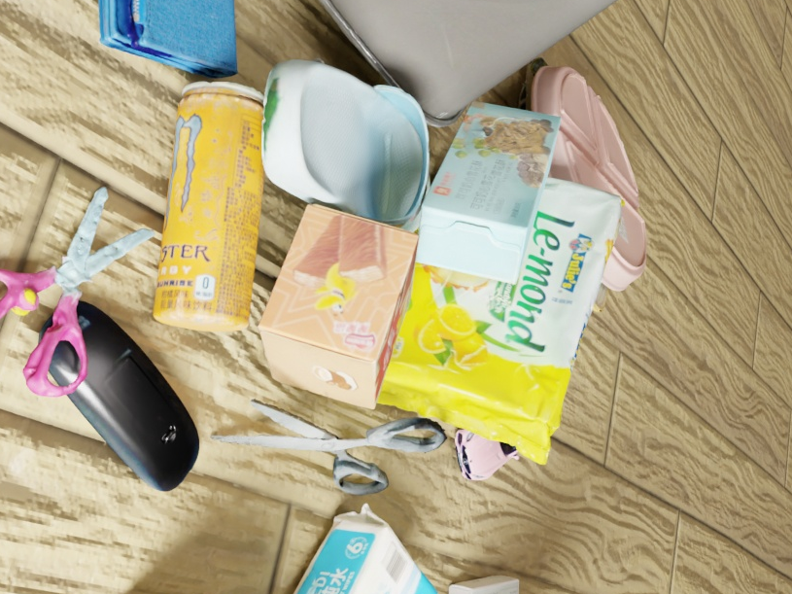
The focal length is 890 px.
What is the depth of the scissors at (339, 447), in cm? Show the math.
Opposite edges: (213, 439), (445, 436)
Real size across the view ≈ 16.3 cm
Size in the image = sqrt((445 - 213)^2 + (439 - 436)^2) = 232 px
Distance = focal length * real size / size in the image = 890 * 16.3 / 232 = 62.5 cm
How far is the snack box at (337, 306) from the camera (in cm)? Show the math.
Opposite edges: (362, 218), (309, 392)
Real size across the view ≈ 12.1 cm
Size in the image = sqrt((362 - 309)^2 + (392 - 218)^2) = 182 px
Distance = focal length * real size / size in the image = 890 * 12.1 / 182 = 59.2 cm
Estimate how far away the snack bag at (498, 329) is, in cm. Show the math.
Opposite edges: (558, 179), (480, 436)
Real size across the view ≈ 21.4 cm
Size in the image = sqrt((558 - 480)^2 + (436 - 179)^2) = 269 px
Distance = focal length * real size / size in the image = 890 * 21.4 / 269 = 70.8 cm
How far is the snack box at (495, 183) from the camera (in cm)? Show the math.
Opposite edges: (508, 106), (459, 273)
Real size across the view ≈ 13.0 cm
Size in the image = sqrt((508 - 459)^2 + (273 - 106)^2) = 174 px
Distance = focal length * real size / size in the image = 890 * 13.0 / 174 = 66.5 cm
